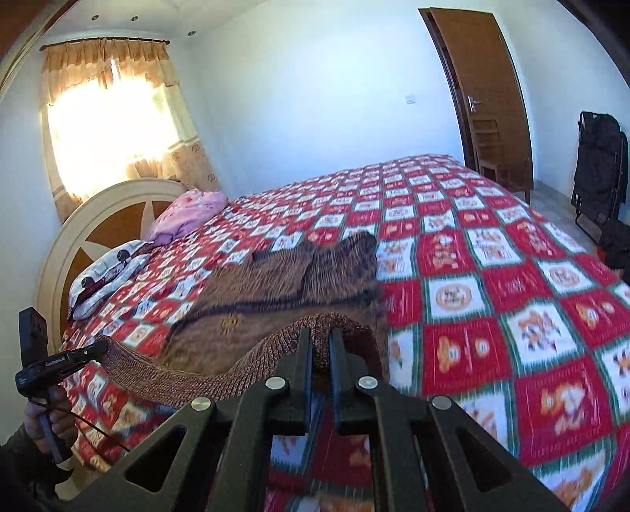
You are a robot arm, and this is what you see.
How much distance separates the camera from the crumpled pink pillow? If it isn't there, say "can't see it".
~54.1 inches

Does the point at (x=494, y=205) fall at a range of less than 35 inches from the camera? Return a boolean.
true

